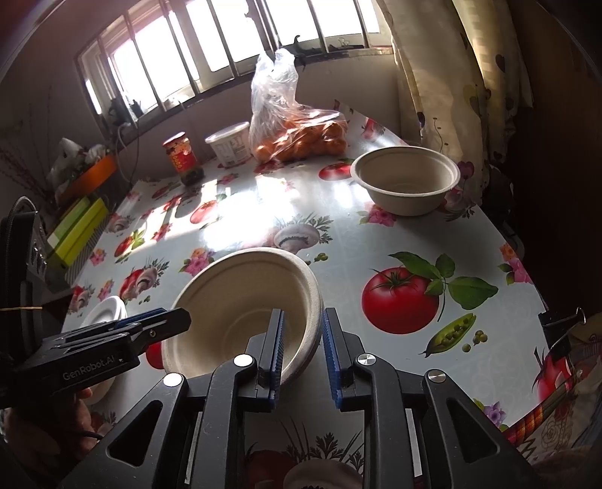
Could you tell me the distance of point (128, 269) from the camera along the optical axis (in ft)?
1.12

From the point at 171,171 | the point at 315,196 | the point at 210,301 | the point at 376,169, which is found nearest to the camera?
the point at 210,301

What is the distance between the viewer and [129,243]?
413 mm

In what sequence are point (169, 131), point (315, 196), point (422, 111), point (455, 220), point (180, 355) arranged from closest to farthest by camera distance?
point (180, 355) → point (455, 220) → point (315, 196) → point (422, 111) → point (169, 131)

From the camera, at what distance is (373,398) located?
58 mm

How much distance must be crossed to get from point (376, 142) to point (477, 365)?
40.8 cm

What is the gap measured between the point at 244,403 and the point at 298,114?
1.633ft

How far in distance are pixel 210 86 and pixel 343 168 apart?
1.918ft

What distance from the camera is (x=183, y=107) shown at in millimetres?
569

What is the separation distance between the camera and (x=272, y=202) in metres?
0.34

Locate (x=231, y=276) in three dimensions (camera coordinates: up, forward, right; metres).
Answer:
(-0.019, 0.195, -0.061)

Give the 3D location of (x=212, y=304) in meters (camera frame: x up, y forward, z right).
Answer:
(-0.044, 0.190, -0.078)

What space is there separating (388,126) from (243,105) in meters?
0.47

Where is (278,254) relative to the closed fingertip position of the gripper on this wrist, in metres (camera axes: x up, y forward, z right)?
(0.037, 0.047, -0.018)

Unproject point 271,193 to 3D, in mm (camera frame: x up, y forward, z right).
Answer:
(99, 365, -48)

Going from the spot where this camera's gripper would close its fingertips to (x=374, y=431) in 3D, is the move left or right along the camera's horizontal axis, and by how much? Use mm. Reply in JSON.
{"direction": "right", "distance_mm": 18}

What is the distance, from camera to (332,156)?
1.360 feet

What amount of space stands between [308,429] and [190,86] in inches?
34.45

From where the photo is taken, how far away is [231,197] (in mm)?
399

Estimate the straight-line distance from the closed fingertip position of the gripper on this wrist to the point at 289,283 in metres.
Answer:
0.05

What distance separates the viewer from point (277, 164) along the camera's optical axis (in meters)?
0.46

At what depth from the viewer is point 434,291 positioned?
176 mm

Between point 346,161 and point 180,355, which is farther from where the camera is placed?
point 346,161

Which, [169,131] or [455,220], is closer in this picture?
[455,220]

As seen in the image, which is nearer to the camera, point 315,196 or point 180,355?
point 180,355

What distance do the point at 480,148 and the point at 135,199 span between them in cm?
94.0

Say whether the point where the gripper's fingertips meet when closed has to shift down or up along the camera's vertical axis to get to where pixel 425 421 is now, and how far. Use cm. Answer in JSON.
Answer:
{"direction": "down", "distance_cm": 1.7}
